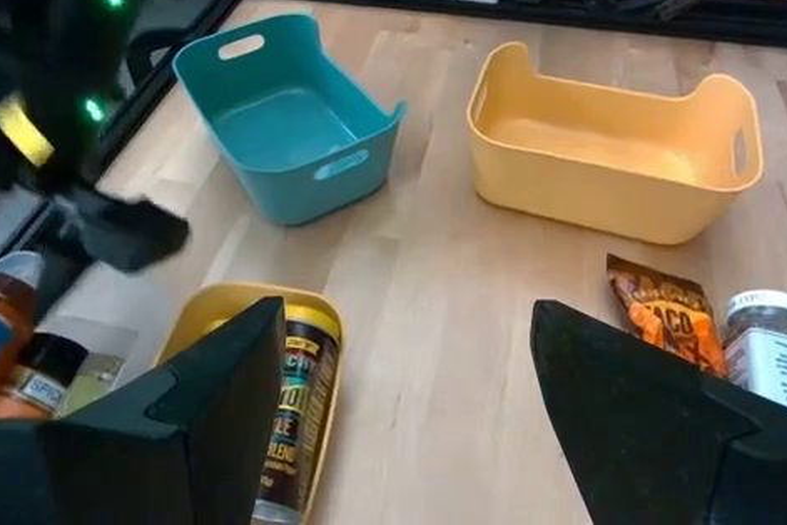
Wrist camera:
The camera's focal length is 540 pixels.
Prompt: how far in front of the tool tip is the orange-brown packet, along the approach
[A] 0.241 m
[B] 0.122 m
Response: A

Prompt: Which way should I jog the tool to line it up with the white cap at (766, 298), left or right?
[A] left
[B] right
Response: B

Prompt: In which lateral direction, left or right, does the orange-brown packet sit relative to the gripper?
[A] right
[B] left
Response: A

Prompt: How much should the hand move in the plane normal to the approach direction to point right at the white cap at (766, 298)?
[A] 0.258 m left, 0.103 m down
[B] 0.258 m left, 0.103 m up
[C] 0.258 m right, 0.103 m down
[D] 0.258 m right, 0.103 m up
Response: C

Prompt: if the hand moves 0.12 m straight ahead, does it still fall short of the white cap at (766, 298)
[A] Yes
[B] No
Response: A

